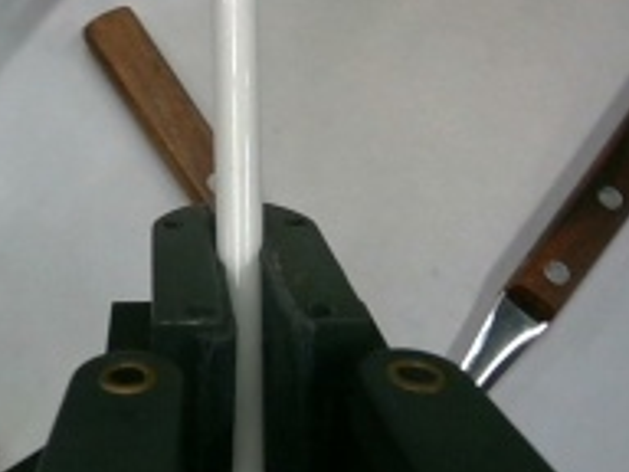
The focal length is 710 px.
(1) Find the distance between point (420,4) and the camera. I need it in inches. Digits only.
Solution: 8.8
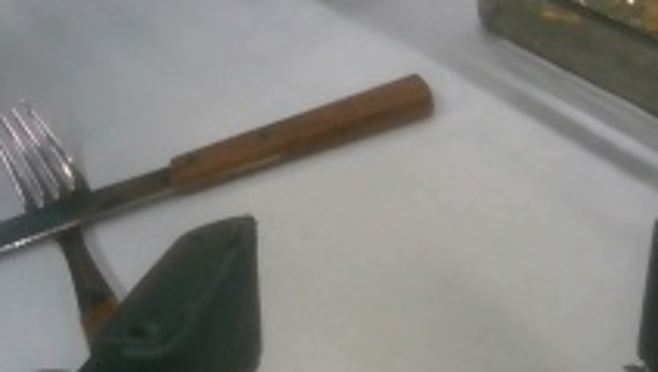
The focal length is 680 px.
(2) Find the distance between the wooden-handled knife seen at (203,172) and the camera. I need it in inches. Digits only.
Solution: 9.7
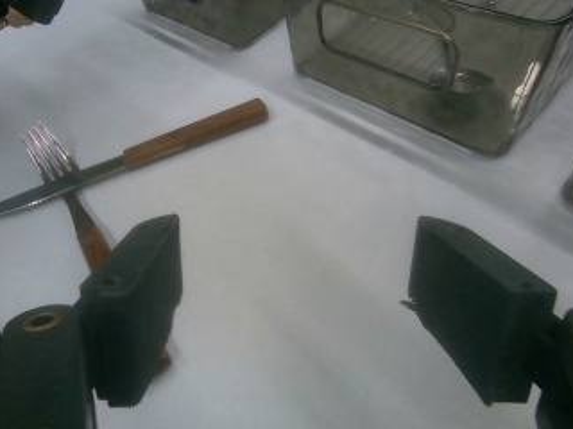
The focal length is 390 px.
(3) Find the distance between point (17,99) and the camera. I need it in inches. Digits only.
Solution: 12.6
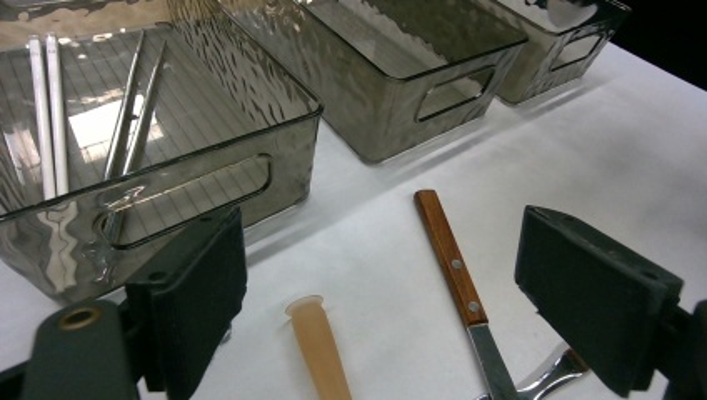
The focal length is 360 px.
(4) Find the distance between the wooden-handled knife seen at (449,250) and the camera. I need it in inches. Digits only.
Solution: 9.0
